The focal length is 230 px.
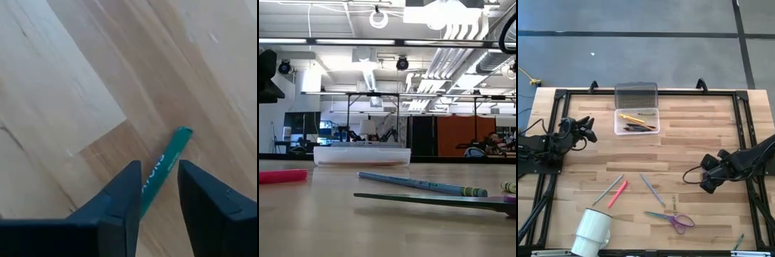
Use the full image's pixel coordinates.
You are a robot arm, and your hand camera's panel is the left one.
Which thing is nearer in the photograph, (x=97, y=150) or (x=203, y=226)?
(x=203, y=226)

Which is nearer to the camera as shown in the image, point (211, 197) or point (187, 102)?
point (211, 197)

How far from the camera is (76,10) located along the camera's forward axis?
5.07 inches

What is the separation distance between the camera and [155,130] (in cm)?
12.8

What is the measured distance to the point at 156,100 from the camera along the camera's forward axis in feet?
0.419

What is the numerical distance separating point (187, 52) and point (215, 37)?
0.017 metres

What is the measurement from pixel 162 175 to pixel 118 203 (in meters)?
0.064

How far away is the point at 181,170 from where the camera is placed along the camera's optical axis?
0.313ft

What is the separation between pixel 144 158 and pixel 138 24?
0.074 metres

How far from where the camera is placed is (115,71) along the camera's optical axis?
12.9cm

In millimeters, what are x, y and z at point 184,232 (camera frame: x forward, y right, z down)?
(129, 32, 59)

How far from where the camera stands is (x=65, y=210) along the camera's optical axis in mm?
131

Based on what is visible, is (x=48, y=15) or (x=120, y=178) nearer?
(x=120, y=178)

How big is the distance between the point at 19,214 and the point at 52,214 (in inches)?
0.75

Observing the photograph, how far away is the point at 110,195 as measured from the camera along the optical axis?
7.0 cm

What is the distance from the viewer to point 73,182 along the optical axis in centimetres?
13.1

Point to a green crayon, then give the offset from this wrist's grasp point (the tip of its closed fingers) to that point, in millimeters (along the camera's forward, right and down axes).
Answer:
(163, 169), offset (17, 5, 3)

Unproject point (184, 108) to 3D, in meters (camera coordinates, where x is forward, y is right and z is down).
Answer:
(0.127, 0.031, -0.011)
